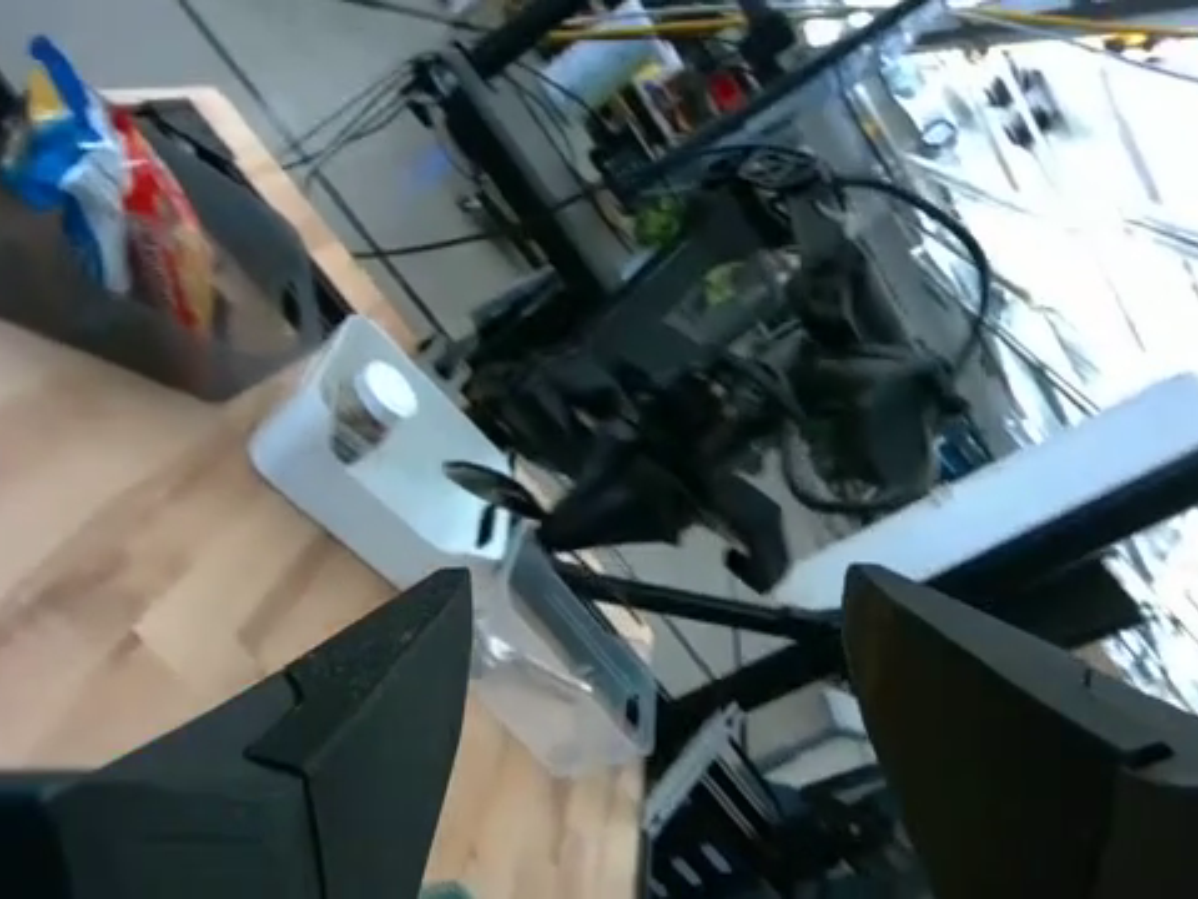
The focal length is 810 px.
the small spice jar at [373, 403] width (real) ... 63 millimeters.
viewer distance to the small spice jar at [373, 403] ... 537 millimeters.
